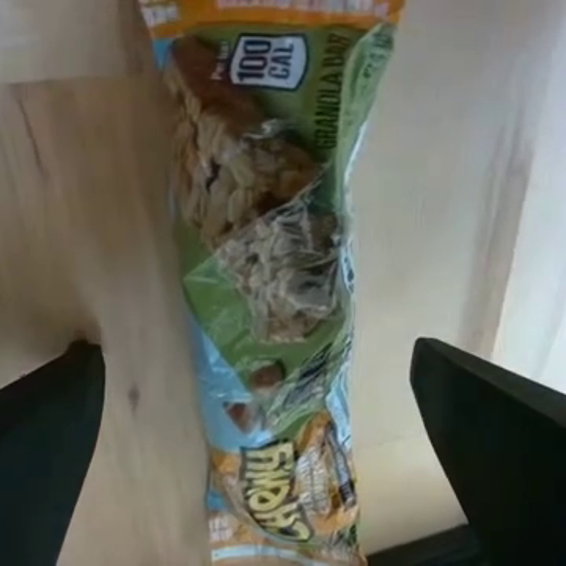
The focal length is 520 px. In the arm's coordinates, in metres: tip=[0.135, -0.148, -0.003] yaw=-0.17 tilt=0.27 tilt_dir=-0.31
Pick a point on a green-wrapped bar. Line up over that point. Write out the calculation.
Green-wrapped bar: at (264, 269)
Going straight down, the gripper lands at: (274, 369)
Gap right in the picture ≈ -0.007 m
Gap up in the picture ≈ 0.028 m
Picture right, in the arm's axes = (cos(yaw), sin(yaw)) = (cos(-0.17), sin(-0.17)) = (0.986, -0.169)
Picture up, in the arm's axes = (-sin(yaw), cos(yaw)) = (0.169, 0.986)
Move = gap right · picture right + gap up · picture up = -0.007 · (0.986, -0.169) + 0.028 · (0.169, 0.986) = (-0.002, 0.029) m
Target = tip + move = (0.135, -0.148) + (-0.002, 0.029) = (0.133, -0.119) m
Length of the move = √((-0.002)² + 0.029²) = 0.029 m
Already lined up (within 0.02 m)? 0.029 ≥ 0.02, so no
